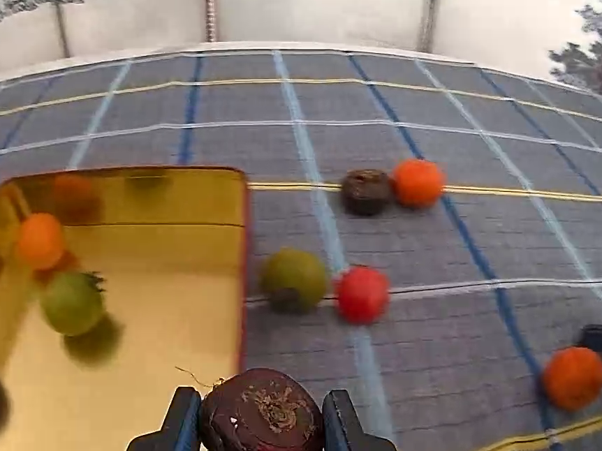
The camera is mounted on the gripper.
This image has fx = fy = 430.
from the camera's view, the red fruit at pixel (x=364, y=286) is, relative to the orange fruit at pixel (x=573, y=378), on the left.
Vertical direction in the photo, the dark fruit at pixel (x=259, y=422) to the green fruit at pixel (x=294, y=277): up.
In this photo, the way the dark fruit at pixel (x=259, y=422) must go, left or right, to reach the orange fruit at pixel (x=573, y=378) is right.
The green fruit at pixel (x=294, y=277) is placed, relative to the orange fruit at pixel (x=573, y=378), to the left in this shot.
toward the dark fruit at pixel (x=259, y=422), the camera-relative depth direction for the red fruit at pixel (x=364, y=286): closer
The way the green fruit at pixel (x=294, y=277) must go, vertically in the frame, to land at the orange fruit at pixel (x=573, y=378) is down.
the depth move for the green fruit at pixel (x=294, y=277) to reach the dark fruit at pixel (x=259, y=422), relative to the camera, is closer
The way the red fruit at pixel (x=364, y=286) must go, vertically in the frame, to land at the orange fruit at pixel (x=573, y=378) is down.
